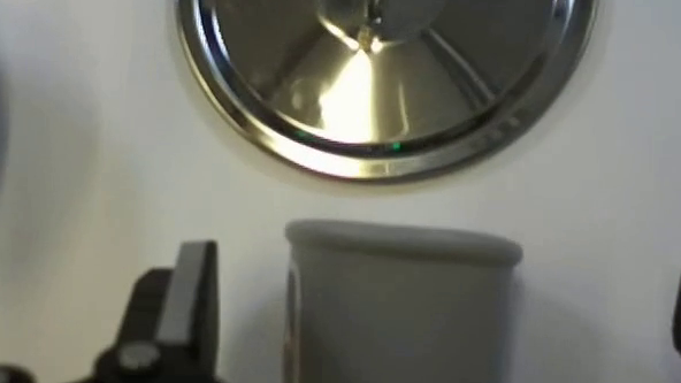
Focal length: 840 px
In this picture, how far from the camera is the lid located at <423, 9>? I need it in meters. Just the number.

0.200

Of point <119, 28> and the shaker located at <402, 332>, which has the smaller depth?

shaker located at <402, 332>

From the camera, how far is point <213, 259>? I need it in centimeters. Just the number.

15.1

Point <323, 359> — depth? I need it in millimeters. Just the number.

156

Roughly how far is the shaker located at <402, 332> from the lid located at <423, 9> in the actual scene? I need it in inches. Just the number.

3.3

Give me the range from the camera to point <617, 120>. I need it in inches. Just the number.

7.6

